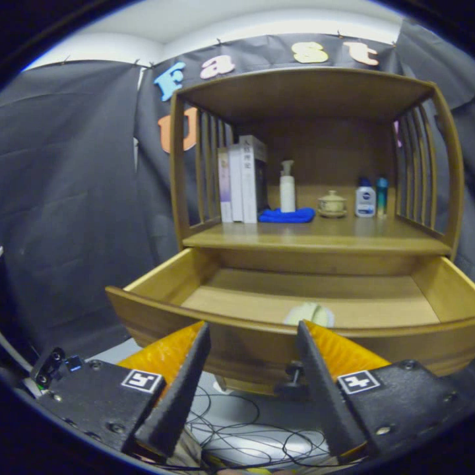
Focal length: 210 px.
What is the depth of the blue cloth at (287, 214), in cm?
55.7
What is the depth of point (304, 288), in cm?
42.6
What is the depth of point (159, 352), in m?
0.092
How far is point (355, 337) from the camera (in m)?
0.141
